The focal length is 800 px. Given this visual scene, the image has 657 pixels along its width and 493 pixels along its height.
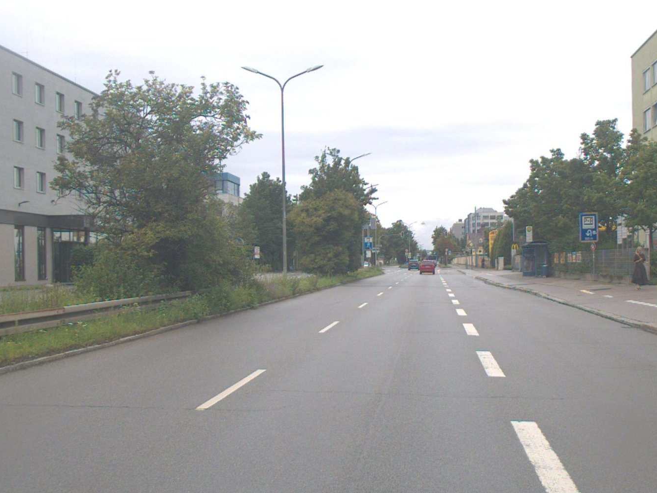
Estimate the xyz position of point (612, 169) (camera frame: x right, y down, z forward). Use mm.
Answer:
(16556, -4282, 45806)

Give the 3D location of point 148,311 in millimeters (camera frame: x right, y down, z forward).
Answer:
(-3870, 1325, 17253)

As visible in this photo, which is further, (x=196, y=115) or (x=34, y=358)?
(x=196, y=115)

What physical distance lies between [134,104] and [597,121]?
3353 cm

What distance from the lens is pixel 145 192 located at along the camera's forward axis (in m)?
19.3

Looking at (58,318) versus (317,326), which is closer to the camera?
(58,318)

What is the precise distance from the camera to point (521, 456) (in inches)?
241

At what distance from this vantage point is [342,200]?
52787 millimetres

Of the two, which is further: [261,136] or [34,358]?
[261,136]

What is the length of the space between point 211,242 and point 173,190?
63.3 inches

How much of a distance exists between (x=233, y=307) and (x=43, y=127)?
43.5 metres

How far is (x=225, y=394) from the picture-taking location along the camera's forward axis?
29.6 ft

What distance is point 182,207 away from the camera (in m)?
20.2

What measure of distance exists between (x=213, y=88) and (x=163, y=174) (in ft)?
7.99

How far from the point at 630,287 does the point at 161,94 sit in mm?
23820

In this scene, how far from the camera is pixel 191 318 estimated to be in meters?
18.7

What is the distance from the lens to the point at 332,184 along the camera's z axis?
53.6 m

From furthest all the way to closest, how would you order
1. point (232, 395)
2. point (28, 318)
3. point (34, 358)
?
point (28, 318) → point (34, 358) → point (232, 395)

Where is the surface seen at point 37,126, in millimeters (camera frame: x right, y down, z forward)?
(-21269, -8321, 59258)

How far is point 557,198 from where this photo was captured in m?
56.3

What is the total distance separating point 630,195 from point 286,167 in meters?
16.8

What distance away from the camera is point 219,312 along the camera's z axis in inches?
830

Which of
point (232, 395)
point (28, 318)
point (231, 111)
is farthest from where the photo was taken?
point (231, 111)
